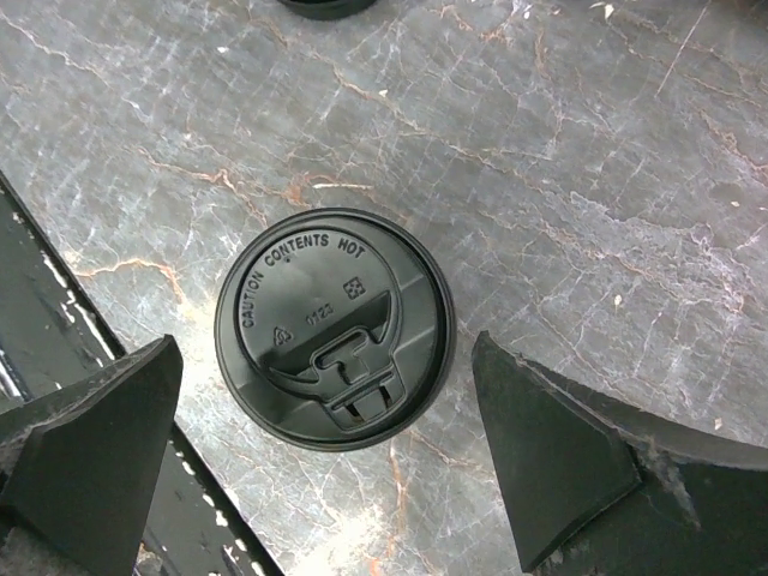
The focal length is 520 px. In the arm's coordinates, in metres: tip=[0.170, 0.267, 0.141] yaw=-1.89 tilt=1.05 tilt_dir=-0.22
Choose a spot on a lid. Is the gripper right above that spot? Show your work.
Lid: pixel (335, 321)
Spot straight below the gripper: (342, 351)
Error right in the image ≈ -0.003 m
Error up in the image ≈ 0.011 m
Image right, in the arm's axes = (cos(yaw), sin(yaw)) = (cos(-1.89), sin(-1.89)) = (-0.314, -0.949)
Image up, in the arm's axes = (-sin(yaw), cos(yaw)) = (0.949, -0.314)
Move = error right * image right + error up * image up = -0.003 * (-0.314, -0.949) + 0.011 * (0.949, -0.314) = (0.011, -0.001) m
Target = tip + move = (0.170, 0.267) + (0.011, -0.001) = (0.181, 0.266) m
Distance to move = sqrt(0.011^2 + (-0.001)^2) = 0.011 m
Lined up (within 0.02 m)? 0.011 < 0.02, so yes
